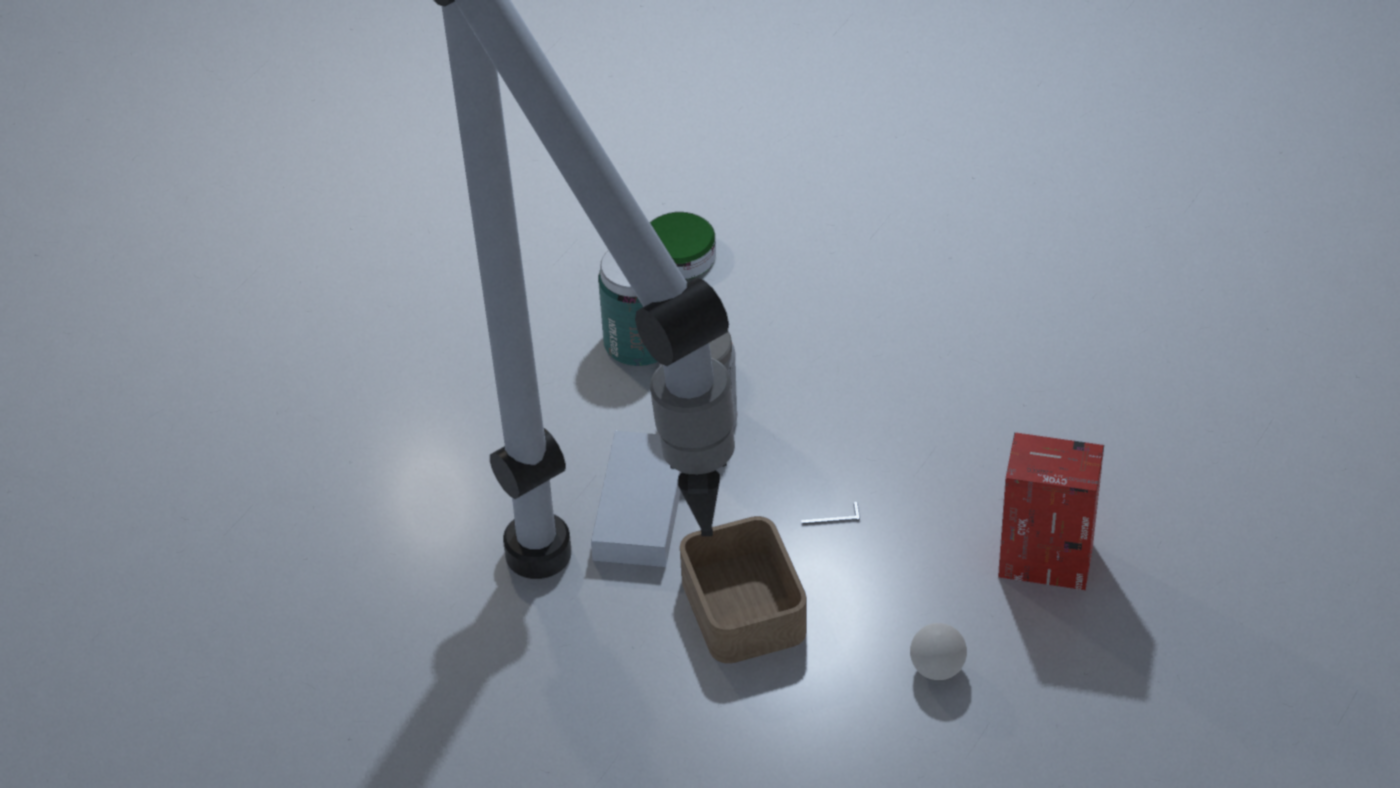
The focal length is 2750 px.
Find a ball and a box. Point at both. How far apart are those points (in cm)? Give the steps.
Ball: pixel (938, 651), depth ≈ 270.8 cm
Box: pixel (1050, 510), depth ≈ 274.0 cm
Offset in the image plane ≈ 17.9 cm
Depth offset = 274.0 − 270.8 = 3.2 cm
Distance = √(offset in the image plane² + depth offset²) = √(17.9² + 3.2²) = 18.2 cm
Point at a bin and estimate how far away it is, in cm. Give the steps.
Location: (743, 590)
Edges: (690, 603), (797, 574)
Size in pixels = √((797 − 690)² + (603 − 574)²) = 111 px
Real size ≈ 11.5 cm
Depth = focal length × real size ÷ size in pixels = 2750 × 11.5 ÷ 111 = 284.9 cm
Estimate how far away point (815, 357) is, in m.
3.06
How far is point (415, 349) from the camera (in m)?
3.08
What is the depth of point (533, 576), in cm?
284.4
